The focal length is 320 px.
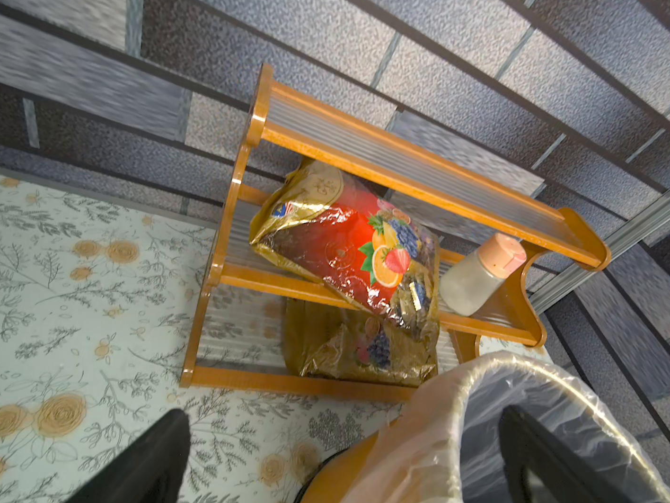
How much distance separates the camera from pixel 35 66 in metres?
0.389

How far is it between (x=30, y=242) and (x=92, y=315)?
0.128 meters

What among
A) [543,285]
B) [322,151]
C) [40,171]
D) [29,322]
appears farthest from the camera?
[543,285]

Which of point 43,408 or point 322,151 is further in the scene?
point 43,408

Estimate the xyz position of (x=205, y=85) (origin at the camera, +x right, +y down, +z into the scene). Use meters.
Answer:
(-0.175, -0.210, 0.425)

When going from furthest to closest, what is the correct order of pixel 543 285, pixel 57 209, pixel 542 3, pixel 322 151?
1. pixel 543 285
2. pixel 57 209
3. pixel 542 3
4. pixel 322 151

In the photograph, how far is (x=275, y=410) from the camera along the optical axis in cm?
42.2

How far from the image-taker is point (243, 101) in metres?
0.443

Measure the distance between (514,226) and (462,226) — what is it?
32.0 cm

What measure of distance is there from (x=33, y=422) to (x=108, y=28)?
1.312ft

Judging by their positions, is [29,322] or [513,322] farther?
[513,322]

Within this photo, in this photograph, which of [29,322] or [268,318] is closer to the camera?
[29,322]

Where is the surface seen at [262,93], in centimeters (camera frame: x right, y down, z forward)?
(-5.9, -12.1, 25.6)

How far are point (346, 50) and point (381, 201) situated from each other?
0.190 metres

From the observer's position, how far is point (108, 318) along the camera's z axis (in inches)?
15.69

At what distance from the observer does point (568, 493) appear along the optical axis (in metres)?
0.067

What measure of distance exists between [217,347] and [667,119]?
2.715 ft

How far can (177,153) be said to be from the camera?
19.44 inches

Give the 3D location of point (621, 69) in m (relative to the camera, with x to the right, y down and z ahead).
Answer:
(0.448, -0.267, 0.481)

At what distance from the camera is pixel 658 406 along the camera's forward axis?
0.638m

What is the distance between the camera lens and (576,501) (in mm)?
65

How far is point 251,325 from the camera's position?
47.7cm

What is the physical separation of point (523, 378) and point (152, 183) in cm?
56.3
